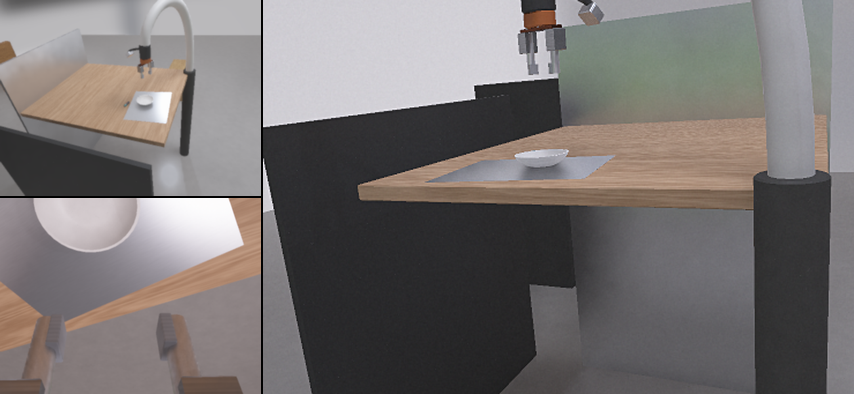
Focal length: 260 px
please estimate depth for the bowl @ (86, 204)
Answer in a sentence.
In camera coordinates, the bowl @ (86, 204) has a depth of 0.27 m.

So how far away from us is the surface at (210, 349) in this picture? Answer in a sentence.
From where the picture was taken, the surface at (210, 349) is about 2.09 m away.

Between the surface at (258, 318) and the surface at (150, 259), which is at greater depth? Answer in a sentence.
In this photo, of the surface at (258, 318) and the surface at (150, 259), the more distant one is the surface at (258, 318).

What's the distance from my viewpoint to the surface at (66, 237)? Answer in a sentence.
The estimated depth of the surface at (66, 237) from the camera is 0.28 m.

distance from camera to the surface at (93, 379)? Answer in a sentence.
Measured from the camera, the surface at (93, 379) is 2.39 m away.

